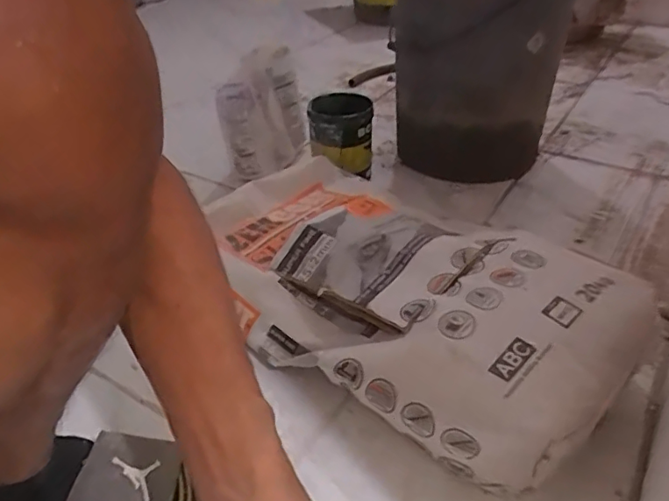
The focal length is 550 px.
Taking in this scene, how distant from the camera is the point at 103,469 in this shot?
42.4 centimetres

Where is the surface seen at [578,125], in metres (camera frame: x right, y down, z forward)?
(0.449, -0.230, 1.021)

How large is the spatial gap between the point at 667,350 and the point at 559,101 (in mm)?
724

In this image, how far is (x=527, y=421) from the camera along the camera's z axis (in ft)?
1.378

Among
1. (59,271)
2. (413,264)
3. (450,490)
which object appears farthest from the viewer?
(413,264)

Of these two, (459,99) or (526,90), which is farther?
(459,99)

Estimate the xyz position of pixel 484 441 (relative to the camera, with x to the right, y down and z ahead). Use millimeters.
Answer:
(119, 153, 442)

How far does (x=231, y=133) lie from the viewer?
2.779 feet

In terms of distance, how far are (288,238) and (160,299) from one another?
0.324 meters

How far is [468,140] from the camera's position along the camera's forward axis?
86.7cm

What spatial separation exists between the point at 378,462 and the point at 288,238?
26.6cm

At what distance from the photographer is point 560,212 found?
0.813 m

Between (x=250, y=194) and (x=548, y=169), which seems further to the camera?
(x=548, y=169)

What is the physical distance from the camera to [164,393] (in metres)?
0.317

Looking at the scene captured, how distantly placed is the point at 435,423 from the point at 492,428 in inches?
1.94

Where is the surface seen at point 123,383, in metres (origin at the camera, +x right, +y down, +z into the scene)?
(-0.223, 0.140, 0.586)

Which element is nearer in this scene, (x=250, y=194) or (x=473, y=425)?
(x=473, y=425)

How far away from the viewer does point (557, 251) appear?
59.5 centimetres

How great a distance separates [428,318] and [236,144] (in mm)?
469

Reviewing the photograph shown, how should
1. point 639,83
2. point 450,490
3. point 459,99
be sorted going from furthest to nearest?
point 639,83
point 459,99
point 450,490

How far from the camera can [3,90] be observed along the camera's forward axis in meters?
0.140

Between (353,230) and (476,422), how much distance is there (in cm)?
26.5

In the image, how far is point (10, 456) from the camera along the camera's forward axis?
357mm
